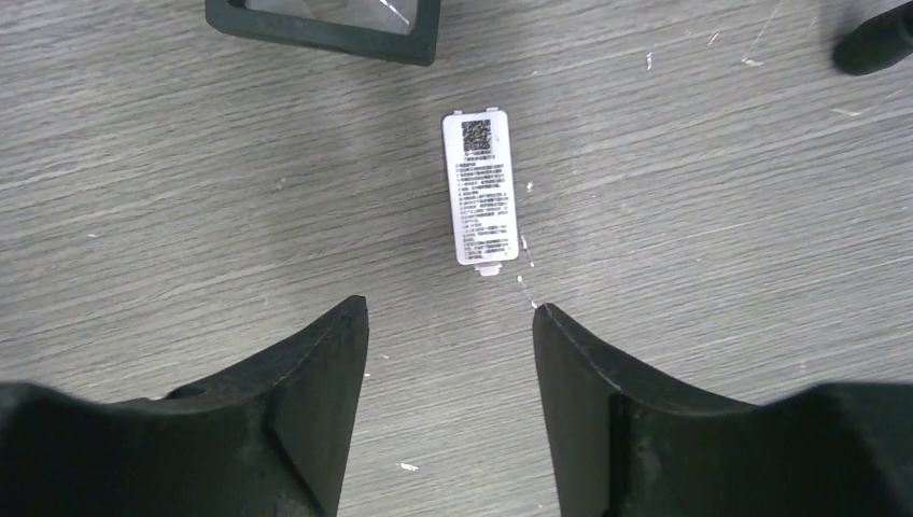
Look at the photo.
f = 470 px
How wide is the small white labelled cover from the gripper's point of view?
Maybe 1.0 inches.

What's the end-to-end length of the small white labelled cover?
around 2.3 inches

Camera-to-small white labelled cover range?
The depth is 7.1 inches.

